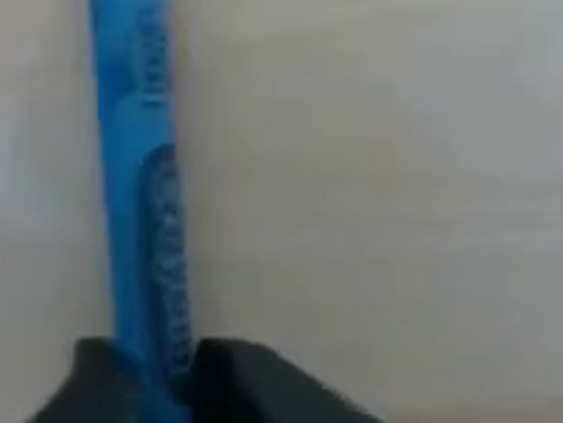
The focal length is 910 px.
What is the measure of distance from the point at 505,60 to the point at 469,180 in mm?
11

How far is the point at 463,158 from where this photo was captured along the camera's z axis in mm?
90

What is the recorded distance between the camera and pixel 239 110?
0.296ft

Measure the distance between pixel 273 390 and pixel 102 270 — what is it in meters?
0.021

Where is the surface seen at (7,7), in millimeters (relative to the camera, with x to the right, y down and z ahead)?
(-28, -21, 90)

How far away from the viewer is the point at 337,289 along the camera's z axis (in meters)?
0.092

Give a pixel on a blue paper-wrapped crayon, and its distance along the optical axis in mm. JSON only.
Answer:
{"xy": [133, 85], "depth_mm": 86}

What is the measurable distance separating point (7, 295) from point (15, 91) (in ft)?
0.071

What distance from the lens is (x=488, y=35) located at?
0.292ft

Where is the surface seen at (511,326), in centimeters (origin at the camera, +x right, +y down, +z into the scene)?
(2.1, 1.1, 9.1)

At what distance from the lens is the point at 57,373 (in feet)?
0.306

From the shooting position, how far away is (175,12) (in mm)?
90

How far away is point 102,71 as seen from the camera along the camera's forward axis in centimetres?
8.6

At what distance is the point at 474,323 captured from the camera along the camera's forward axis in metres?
0.091
